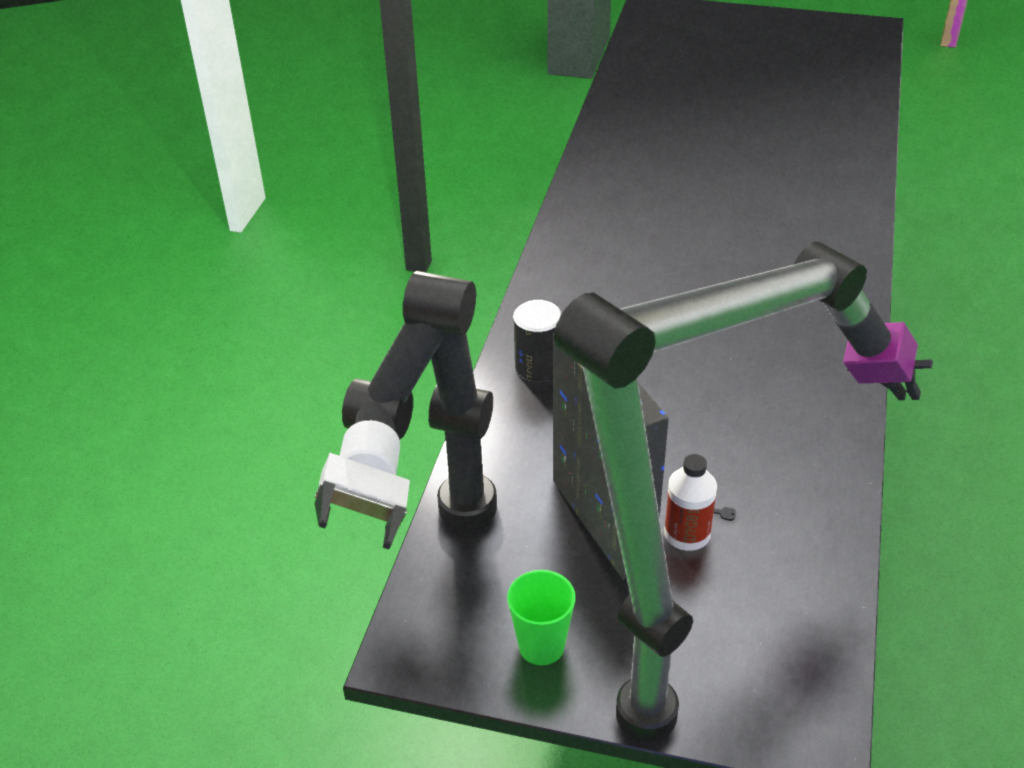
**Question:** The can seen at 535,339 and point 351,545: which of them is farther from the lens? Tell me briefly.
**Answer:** point 351,545

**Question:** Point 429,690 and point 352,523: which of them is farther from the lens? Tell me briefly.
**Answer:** point 352,523

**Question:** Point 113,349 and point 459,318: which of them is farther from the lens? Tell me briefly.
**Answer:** point 113,349

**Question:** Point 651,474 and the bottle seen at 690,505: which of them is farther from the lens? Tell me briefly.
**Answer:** the bottle seen at 690,505

